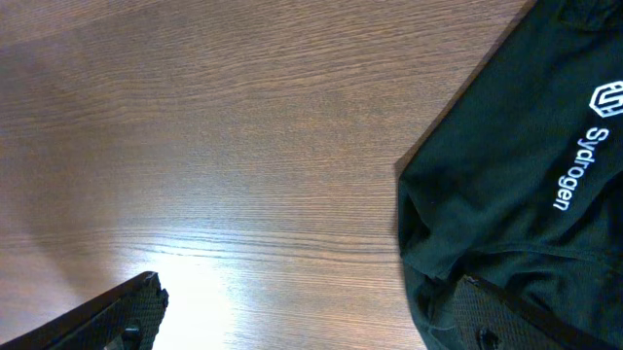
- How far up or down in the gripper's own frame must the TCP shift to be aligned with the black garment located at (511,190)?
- 4.3 centimetres down
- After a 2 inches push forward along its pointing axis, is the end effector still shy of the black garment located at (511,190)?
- Yes
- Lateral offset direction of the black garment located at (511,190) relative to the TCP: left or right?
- Right
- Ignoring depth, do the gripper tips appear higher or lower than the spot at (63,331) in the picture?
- Higher
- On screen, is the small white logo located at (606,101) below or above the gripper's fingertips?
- Above
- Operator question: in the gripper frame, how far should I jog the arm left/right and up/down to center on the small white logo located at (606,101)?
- 20.3 centimetres right; 2.7 centimetres up
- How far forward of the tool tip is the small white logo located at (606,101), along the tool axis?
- 14.5 centimetres
